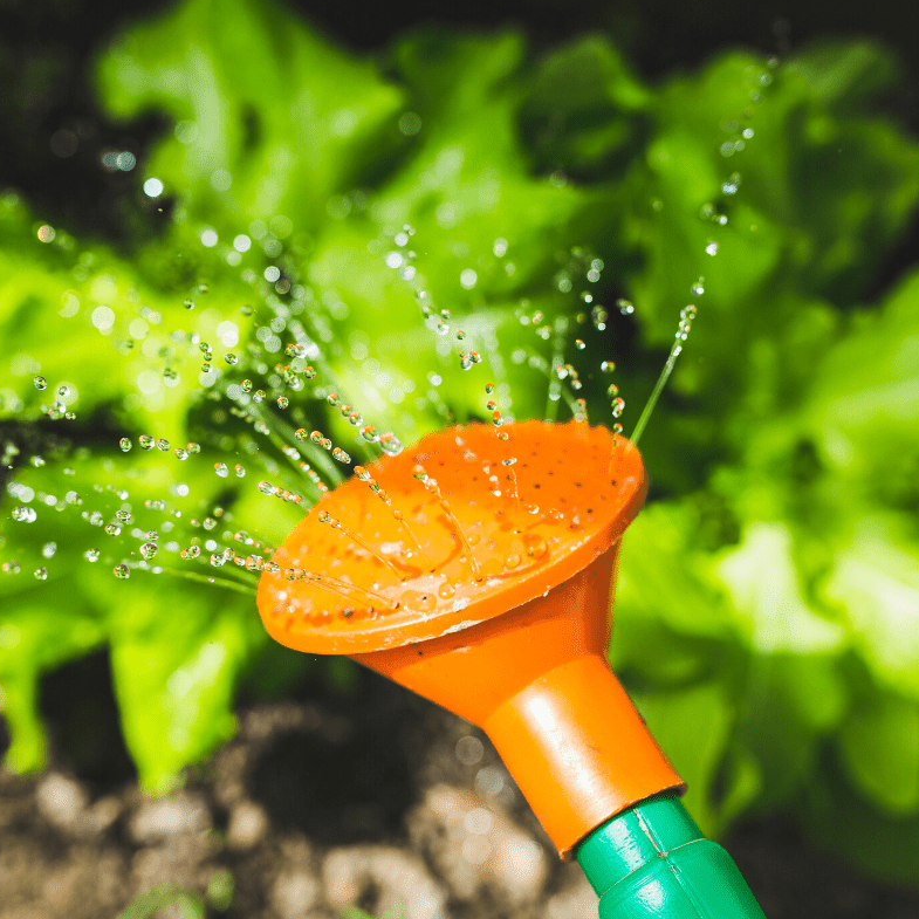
Would the orange plastic nozzle at <489, 602> make it through a 4.4 centimetres-wide passage? Reply YES or NO.

NO.

